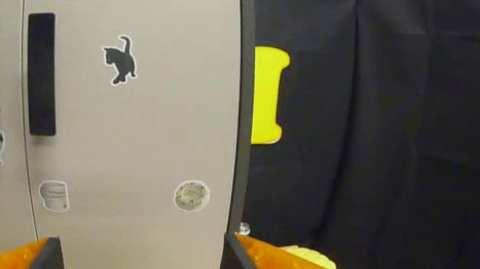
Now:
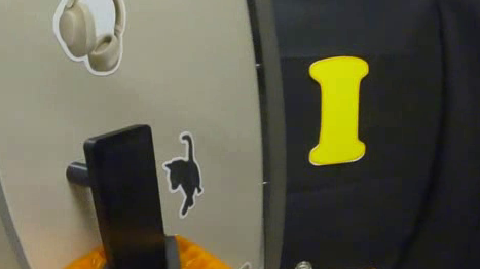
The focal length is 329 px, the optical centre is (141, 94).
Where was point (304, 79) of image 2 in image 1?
hidden
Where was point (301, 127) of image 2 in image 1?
hidden
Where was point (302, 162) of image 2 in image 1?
hidden
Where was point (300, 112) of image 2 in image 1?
hidden
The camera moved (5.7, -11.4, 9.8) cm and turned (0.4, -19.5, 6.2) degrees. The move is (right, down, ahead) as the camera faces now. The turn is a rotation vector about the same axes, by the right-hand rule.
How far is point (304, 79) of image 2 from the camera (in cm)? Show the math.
Match in image 1: hidden, so can't triangulate
Depth ≈ 58.0 cm
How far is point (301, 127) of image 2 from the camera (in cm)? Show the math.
Match in image 1: hidden, so can't triangulate
Depth ≈ 58.6 cm
